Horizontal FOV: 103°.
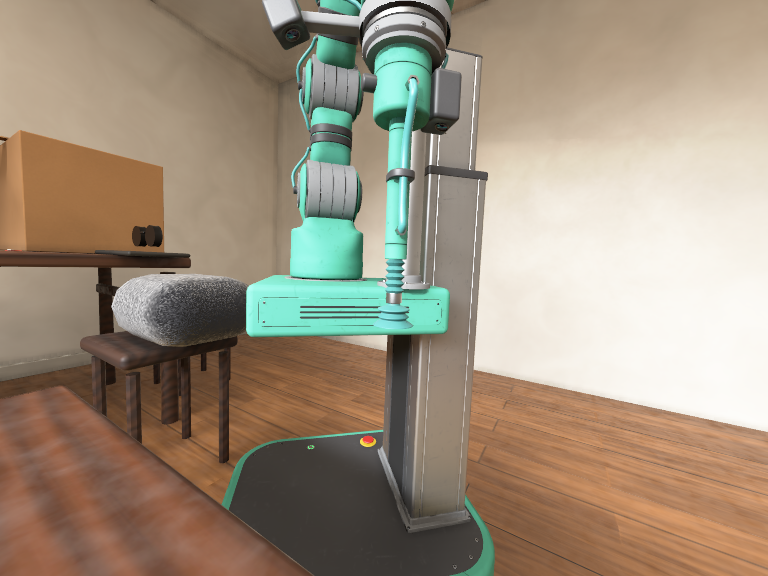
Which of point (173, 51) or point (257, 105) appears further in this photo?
point (257, 105)

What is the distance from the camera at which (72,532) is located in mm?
305

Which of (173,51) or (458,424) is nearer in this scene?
(458,424)

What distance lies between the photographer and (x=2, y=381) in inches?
70.84

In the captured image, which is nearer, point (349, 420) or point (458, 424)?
point (458, 424)

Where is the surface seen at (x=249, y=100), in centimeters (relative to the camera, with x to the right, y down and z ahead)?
(-134.7, -187.7, 303.0)

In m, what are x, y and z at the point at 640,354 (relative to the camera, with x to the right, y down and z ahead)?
(1.543, 0.400, 1.820)

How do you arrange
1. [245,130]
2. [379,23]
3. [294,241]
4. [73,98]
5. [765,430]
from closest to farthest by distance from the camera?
[379,23]
[294,241]
[765,430]
[73,98]
[245,130]

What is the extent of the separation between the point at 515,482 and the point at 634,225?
1637mm

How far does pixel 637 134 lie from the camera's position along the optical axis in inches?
70.08

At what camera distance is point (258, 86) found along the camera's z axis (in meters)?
3.103

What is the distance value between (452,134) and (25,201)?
1635 millimetres

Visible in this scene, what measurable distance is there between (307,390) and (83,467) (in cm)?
150.1

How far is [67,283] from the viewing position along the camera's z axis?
2.021 m

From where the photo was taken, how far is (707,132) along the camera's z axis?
64.21 inches

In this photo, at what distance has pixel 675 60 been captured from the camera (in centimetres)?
168.2

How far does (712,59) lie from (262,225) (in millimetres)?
3520

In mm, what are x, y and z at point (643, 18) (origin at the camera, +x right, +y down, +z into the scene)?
(1494, -1552, 1742)

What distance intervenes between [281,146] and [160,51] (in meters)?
1.180

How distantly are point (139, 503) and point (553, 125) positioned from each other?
8.307ft

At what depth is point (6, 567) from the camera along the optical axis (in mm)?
269

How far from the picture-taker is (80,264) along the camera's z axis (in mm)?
1102

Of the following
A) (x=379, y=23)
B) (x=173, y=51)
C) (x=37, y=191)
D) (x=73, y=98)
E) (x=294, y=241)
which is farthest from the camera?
(x=173, y=51)
